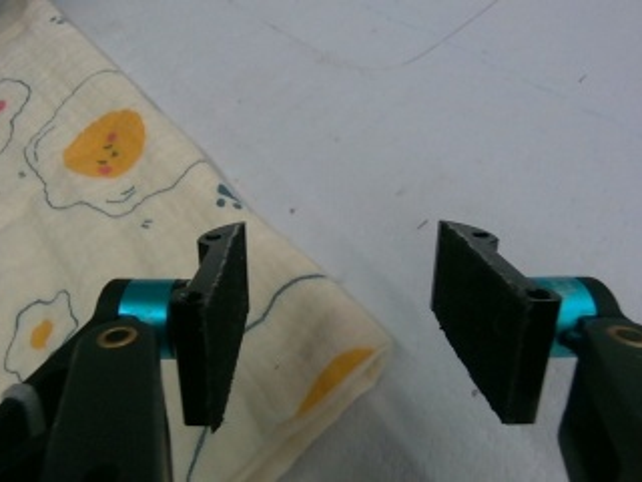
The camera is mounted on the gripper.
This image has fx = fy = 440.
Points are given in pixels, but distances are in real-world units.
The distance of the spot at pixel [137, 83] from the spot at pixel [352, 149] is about 115 millimeters.
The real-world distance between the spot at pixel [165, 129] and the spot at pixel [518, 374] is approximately 164 millimeters.
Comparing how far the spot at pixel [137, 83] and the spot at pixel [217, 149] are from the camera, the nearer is the spot at pixel [217, 149].
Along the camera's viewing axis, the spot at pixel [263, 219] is 153 millimeters out.
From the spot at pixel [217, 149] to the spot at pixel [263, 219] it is 42 millimeters.
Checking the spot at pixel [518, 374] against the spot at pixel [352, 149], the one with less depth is the spot at pixel [518, 374].
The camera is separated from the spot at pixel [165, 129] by 183 millimeters.
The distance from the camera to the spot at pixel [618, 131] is 152 millimeters.
